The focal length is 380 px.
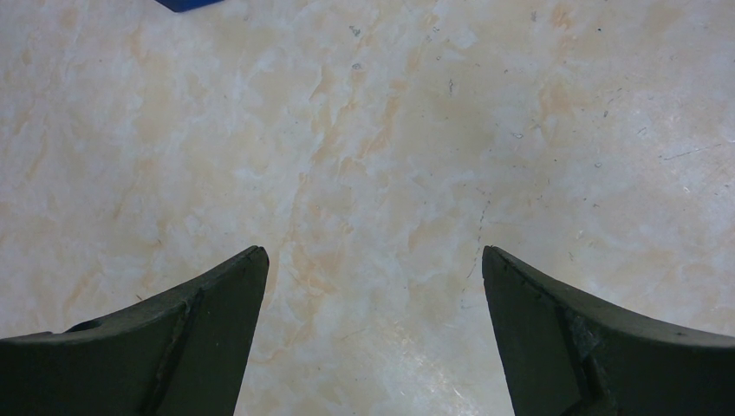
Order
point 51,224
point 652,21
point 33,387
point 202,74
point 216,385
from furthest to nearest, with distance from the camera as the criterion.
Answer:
point 51,224 → point 202,74 → point 652,21 → point 216,385 → point 33,387

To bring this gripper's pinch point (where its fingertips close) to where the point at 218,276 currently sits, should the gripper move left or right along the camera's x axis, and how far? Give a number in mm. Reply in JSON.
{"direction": "left", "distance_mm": 45}

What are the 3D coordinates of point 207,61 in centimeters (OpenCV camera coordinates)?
(-13.8, -12.2, 30.9)

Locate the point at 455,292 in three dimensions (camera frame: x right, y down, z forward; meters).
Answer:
(0.051, 0.053, 0.234)

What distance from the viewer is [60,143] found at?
37.4 cm

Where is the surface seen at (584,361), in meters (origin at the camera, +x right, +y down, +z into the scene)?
(0.043, 0.032, 0.076)

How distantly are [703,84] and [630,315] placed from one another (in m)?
0.180

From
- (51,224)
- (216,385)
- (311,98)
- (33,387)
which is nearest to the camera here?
(33,387)

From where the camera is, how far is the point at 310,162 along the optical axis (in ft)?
0.893

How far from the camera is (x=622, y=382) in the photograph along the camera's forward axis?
64mm

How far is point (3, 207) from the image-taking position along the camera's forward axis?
1.329 feet

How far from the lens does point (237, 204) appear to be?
29.4 cm

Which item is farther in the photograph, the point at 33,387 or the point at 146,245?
the point at 146,245

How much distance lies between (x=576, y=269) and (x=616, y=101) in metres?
0.095

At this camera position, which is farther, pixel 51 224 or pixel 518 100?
pixel 51 224

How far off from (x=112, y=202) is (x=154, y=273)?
0.277 feet

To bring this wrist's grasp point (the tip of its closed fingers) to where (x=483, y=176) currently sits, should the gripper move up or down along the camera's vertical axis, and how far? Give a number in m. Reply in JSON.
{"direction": "up", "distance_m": 0.039}

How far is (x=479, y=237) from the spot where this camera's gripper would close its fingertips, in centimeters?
10.3

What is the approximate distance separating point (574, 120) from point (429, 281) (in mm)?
128

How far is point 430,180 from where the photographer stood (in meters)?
0.241

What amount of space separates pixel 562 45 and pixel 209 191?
27.2cm

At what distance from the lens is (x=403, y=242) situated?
9.70 inches

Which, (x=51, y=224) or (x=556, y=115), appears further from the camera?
(x=51, y=224)

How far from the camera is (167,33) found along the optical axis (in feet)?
1.069

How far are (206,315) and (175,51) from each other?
30.7cm

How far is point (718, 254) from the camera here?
0.188 metres

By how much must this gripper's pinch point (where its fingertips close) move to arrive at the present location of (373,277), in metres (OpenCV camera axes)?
(0.000, 0.028, 0.104)
